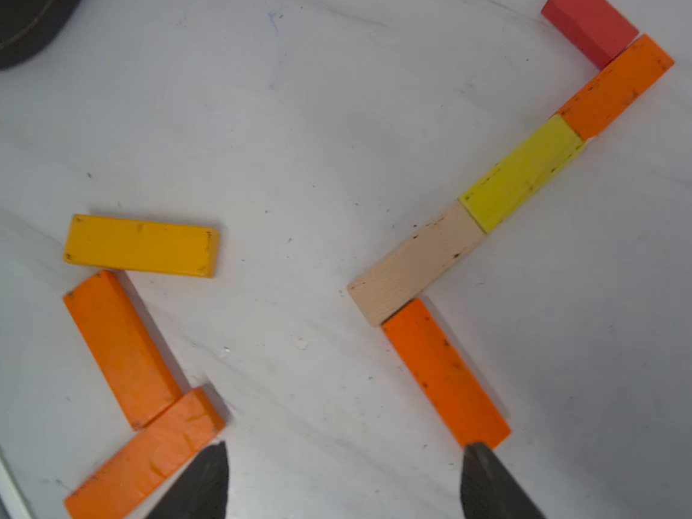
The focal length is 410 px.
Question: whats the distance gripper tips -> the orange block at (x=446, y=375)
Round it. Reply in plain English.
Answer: About 16 cm.

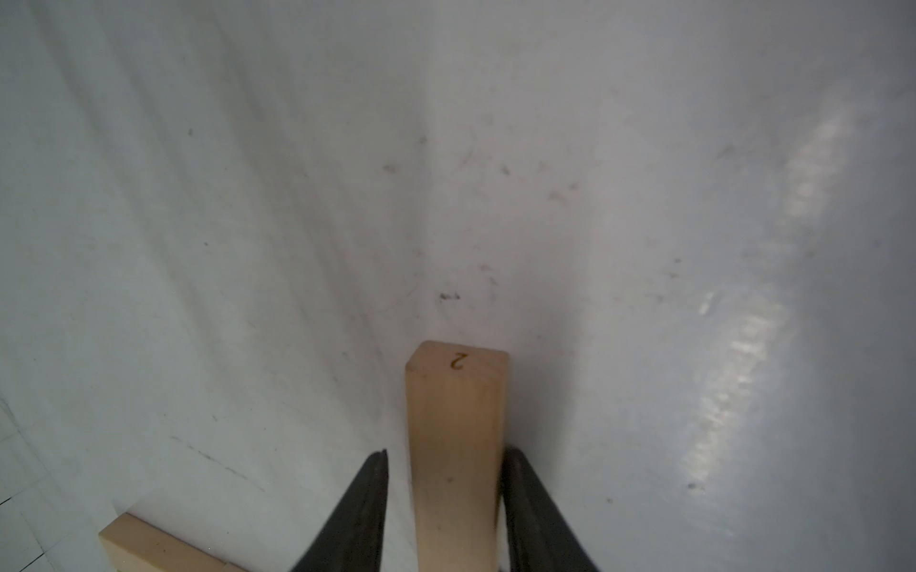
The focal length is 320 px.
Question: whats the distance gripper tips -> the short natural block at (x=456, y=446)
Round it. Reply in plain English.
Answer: About 2 cm.

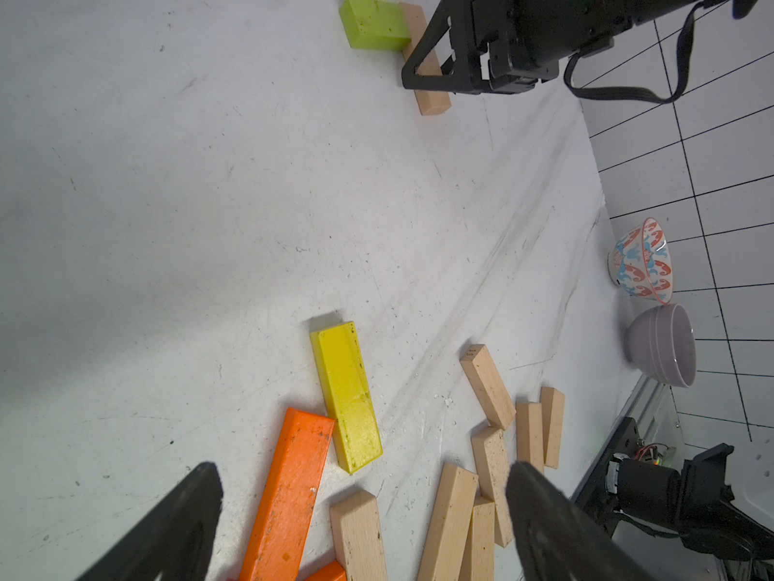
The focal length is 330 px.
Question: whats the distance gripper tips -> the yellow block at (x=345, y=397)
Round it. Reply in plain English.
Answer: About 12 cm.

